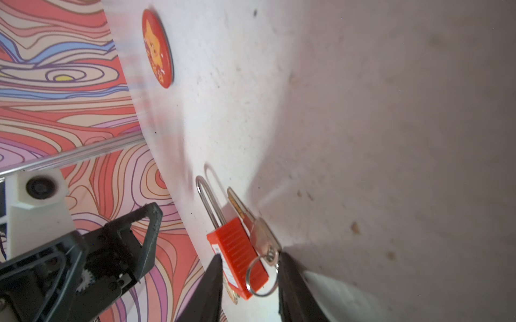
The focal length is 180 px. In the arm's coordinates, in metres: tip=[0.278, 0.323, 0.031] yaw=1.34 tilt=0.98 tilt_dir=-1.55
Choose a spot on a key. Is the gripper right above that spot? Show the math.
Key: at (252, 221)
Going straight down, the gripper lands at: (266, 246)
Gap right in the image ≈ -0.014 m
Gap up in the image ≈ 0.004 m
Image right, in the arm's axes = (cos(yaw), sin(yaw)) = (cos(1.34), sin(1.34)) = (0.229, 0.973)
Image up, in the arm's axes = (-sin(yaw), cos(yaw)) = (-0.973, 0.229)
Move = gap right * image right + gap up * image up = -0.014 * (0.229, 0.973) + 0.004 * (-0.973, 0.229) = (-0.007, -0.013) m
Target = tip + move = (0.278, 0.323) + (-0.007, -0.013) = (0.271, 0.310) m
Length of the move = sqrt((-0.007)^2 + (-0.013)^2) = 0.015 m
Lined up (within 0.02 m)? 0.015 < 0.02, so yes
